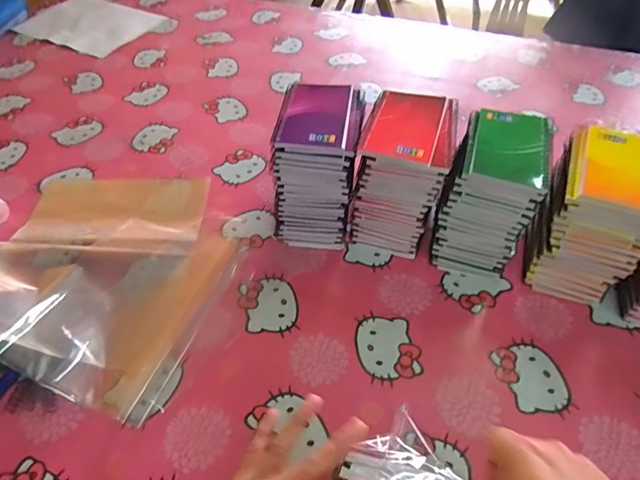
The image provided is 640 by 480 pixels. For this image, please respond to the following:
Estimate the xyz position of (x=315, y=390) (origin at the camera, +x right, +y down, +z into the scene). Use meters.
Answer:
(-0.005, 0.167, 0.492)

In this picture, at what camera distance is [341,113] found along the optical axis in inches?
21.25

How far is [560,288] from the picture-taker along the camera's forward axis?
22.19 inches

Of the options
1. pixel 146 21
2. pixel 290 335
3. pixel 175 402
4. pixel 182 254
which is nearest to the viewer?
pixel 175 402

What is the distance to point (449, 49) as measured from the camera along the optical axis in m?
1.03

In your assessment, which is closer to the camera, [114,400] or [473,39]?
[114,400]

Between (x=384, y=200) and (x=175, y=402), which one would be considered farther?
(x=384, y=200)

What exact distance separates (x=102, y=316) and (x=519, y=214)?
1.667ft

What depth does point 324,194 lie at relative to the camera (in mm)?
558

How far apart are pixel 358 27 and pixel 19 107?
0.75 m

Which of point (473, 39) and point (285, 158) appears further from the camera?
point (473, 39)

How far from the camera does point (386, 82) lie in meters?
0.94

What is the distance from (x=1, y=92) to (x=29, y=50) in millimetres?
179

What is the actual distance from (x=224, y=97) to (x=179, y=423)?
61.6 cm

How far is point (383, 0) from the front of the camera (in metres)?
1.98

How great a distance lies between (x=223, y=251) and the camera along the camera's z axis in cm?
61.3

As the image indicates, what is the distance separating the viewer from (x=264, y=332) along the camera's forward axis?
539 millimetres

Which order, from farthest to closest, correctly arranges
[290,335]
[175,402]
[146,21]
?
[146,21], [290,335], [175,402]

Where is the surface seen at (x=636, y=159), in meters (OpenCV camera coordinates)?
(0.350, -0.089, 0.491)

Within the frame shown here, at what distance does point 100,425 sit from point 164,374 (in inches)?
3.07

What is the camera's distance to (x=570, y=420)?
0.47 m

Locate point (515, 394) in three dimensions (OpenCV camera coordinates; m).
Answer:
(0.217, 0.171, 0.492)

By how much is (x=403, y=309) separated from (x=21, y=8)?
1.16 m
